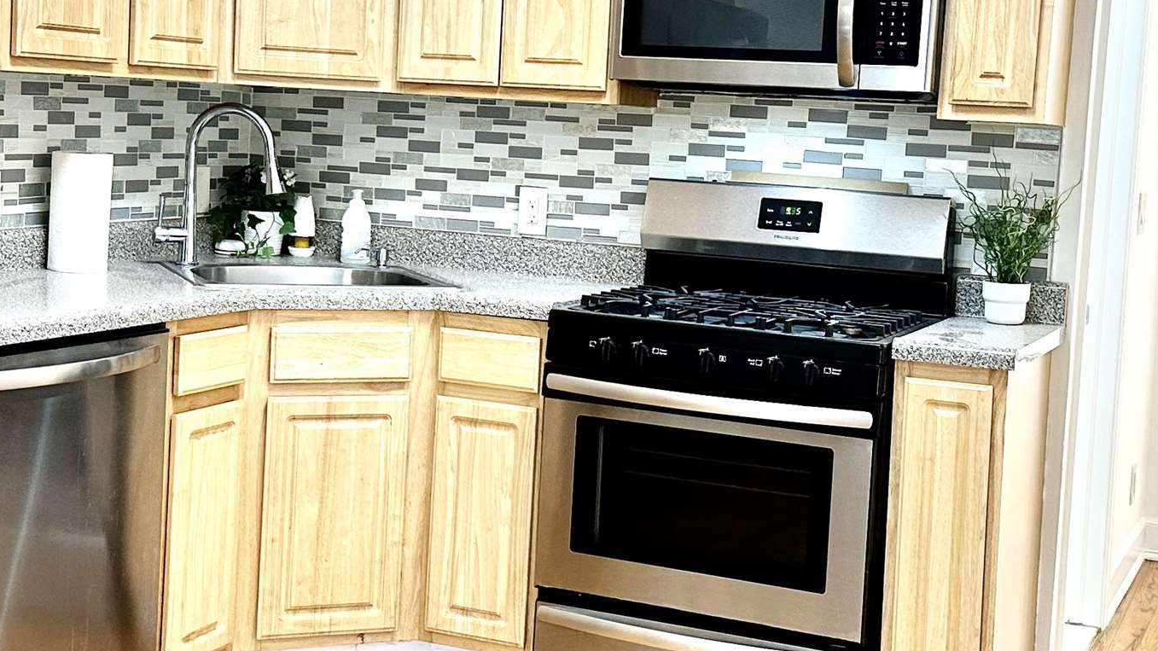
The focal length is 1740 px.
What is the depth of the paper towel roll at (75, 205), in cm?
393.8
